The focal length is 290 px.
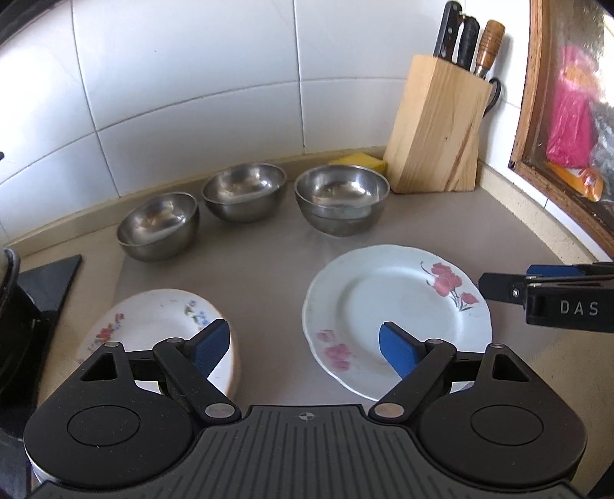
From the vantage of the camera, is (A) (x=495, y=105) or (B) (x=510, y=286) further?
(A) (x=495, y=105)

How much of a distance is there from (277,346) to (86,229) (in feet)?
1.354

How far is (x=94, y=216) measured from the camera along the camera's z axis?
38.9 cm

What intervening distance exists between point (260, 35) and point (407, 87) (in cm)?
22.4

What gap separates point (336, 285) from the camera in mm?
270

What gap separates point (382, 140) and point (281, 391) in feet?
1.393

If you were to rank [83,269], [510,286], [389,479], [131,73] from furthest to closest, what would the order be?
[83,269]
[131,73]
[510,286]
[389,479]

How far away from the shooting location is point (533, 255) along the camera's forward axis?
295mm

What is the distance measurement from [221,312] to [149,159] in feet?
0.920

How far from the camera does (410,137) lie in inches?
14.08

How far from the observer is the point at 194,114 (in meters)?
0.356

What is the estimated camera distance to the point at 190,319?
0.241m

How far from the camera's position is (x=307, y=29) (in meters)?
0.309

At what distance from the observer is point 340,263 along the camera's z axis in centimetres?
28.6

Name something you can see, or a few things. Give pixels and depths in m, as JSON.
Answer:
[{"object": "white wall tiles", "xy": [184, 69], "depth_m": 0.307}, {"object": "grey countertop", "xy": [441, 227], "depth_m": 0.347}]

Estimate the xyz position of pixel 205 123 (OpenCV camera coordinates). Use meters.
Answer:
(-0.145, -0.199, 0.369)

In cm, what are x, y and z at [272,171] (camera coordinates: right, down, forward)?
(-4.4, -12.2, 38.5)

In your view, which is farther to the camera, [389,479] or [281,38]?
[281,38]
